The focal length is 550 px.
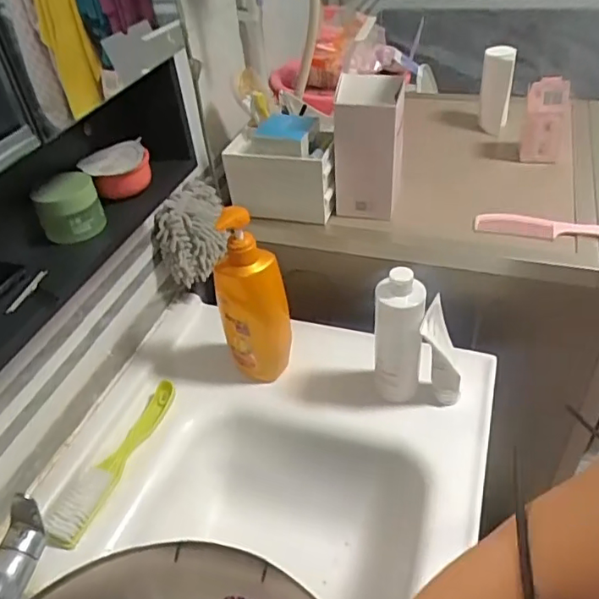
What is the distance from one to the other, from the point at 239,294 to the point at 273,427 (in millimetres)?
202

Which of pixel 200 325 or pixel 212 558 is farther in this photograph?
pixel 200 325

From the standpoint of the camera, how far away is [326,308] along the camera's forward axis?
0.923 m

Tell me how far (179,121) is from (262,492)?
1.675 feet

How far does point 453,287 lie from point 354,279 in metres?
0.152

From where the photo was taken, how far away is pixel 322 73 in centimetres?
101.6

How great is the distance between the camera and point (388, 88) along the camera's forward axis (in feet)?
2.487

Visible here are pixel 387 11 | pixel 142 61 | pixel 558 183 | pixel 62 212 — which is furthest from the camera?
pixel 387 11

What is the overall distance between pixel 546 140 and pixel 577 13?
91.5cm

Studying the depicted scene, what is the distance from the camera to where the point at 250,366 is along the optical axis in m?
0.775

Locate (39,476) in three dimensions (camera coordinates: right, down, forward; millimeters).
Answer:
(-311, 212, 660)

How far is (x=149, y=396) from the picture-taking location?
798 millimetres

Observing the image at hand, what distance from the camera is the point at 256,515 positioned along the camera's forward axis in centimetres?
77.9

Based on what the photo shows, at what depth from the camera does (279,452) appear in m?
0.769

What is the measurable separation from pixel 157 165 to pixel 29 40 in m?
2.130

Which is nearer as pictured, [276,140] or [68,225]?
[68,225]

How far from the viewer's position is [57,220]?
0.562 m

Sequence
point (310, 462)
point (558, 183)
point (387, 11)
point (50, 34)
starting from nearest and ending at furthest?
1. point (310, 462)
2. point (558, 183)
3. point (387, 11)
4. point (50, 34)

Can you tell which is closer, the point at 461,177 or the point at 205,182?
the point at 205,182

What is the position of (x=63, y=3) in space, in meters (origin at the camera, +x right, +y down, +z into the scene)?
(-0.905, -1.132, 2.116)

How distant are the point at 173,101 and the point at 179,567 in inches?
20.10

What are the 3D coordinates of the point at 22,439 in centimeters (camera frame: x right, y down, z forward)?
(-32.4, 16.4, 64.7)

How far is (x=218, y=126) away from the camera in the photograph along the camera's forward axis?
3.074ft
